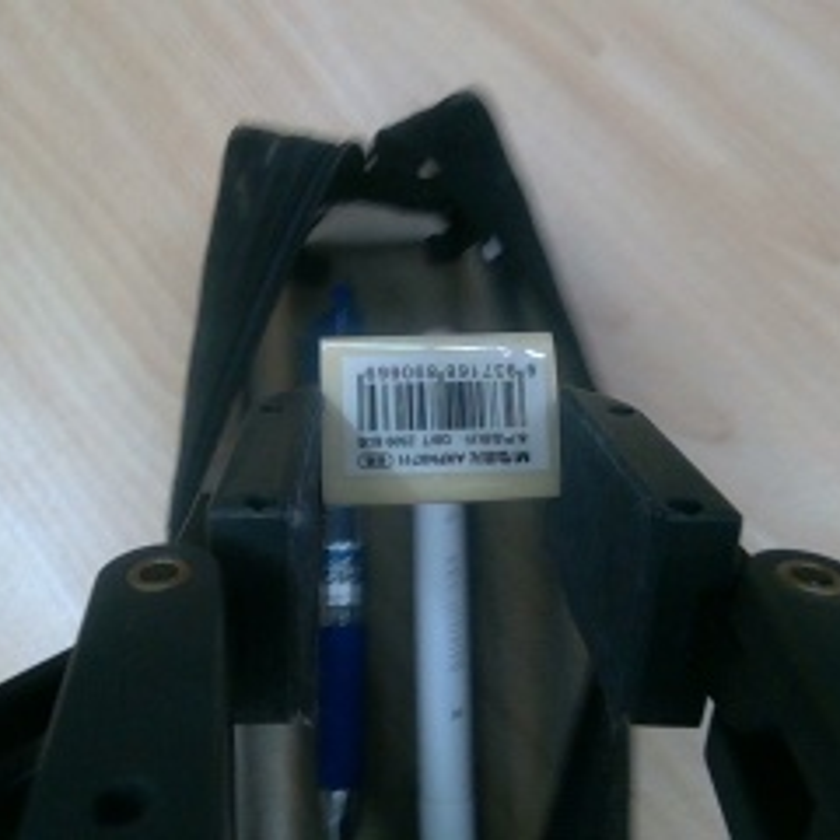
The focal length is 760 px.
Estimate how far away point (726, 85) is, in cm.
23.9
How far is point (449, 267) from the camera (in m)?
0.23
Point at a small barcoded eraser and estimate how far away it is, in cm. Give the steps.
Position in the image: (439, 400)
Edge pixels: (437, 338), (442, 499)
Span in pixels = √((442 - 437)² + (499 - 338)²) = 161 px
True span ≈ 2.1 cm
Depth = focal length × true span / span in pixels = 760 × 2.1 / 161 = 9.9 cm
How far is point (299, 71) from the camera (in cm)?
24.7
